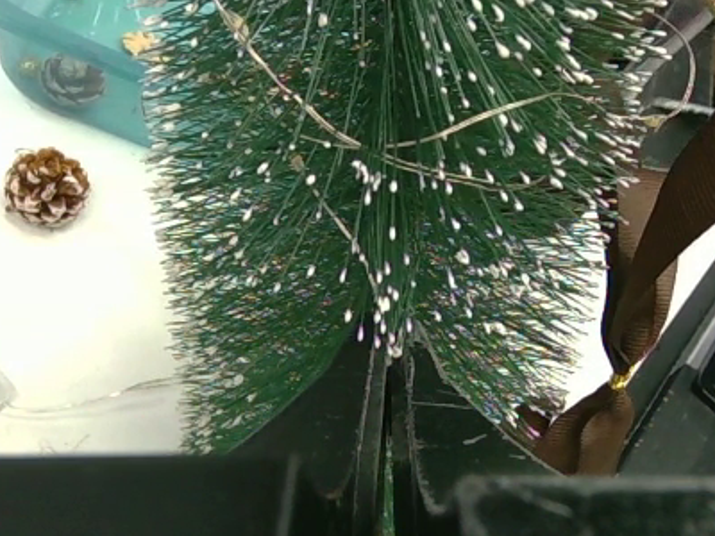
the frosted pinecone near (47, 184) width (real): 42 mm
